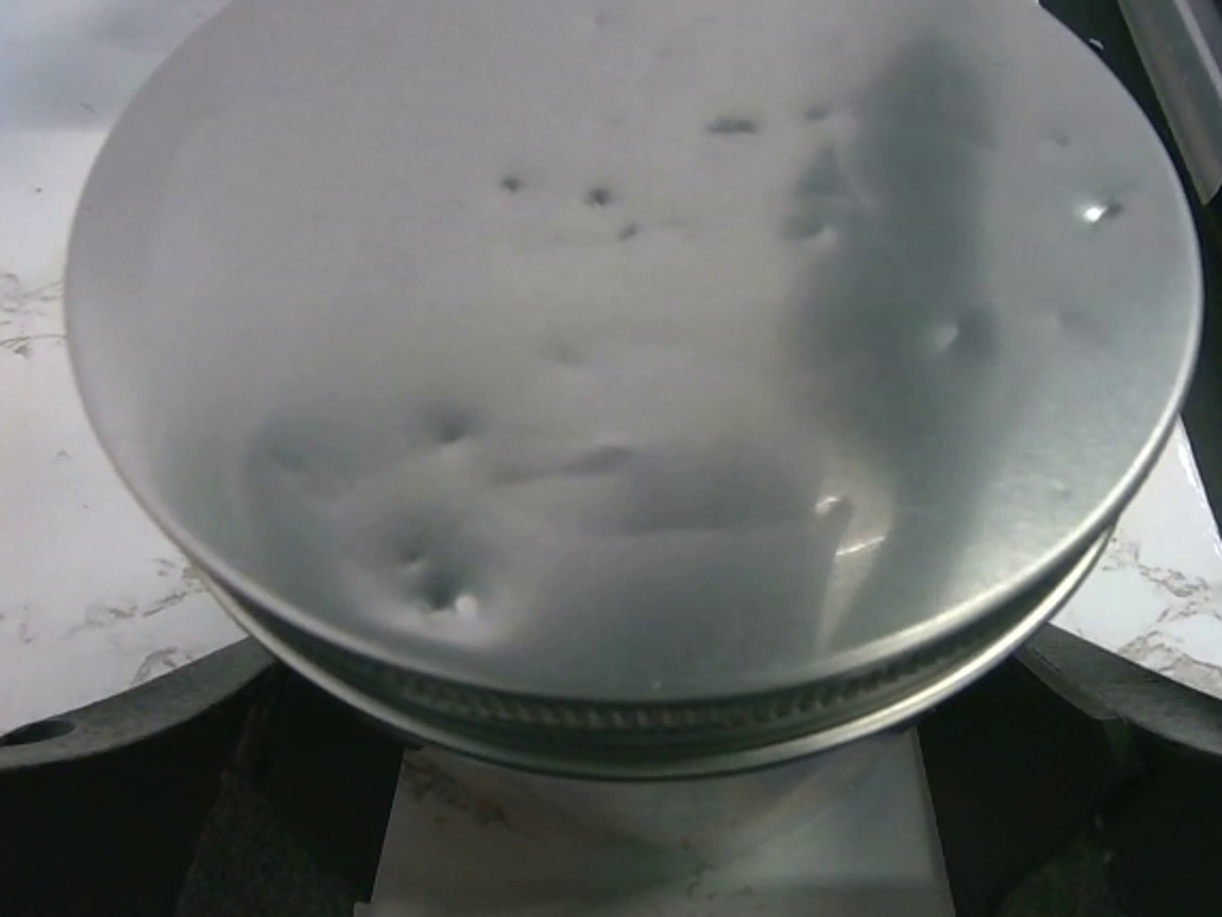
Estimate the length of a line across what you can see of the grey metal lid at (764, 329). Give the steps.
True size ≈ 8.0 cm
Endpoints: (71, 329), (1195, 329)
Apparent size = 1195 - 71 = 1124 px
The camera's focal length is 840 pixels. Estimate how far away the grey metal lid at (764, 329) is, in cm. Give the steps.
Depth = focal length × true size / apparent size = 840 × 8.0 / 1124 = 6.0 cm
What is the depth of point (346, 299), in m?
0.06
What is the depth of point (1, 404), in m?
0.18
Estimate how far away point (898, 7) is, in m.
0.07
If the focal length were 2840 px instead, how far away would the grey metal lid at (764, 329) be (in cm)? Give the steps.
Depth = focal length × true size / apparent size = 2840 × 8.0 / 1124 = 20.2 cm
